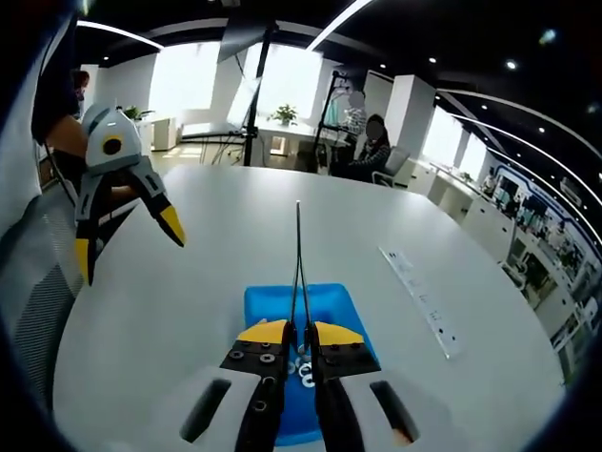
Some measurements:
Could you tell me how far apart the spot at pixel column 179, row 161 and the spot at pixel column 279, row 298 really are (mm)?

3394 mm

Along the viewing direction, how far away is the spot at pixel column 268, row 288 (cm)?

21.4 cm

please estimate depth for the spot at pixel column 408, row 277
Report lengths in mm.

350 mm

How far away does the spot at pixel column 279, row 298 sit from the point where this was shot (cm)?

22.2 cm

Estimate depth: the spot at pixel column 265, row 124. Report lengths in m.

2.469 m

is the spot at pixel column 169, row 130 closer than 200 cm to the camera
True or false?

False

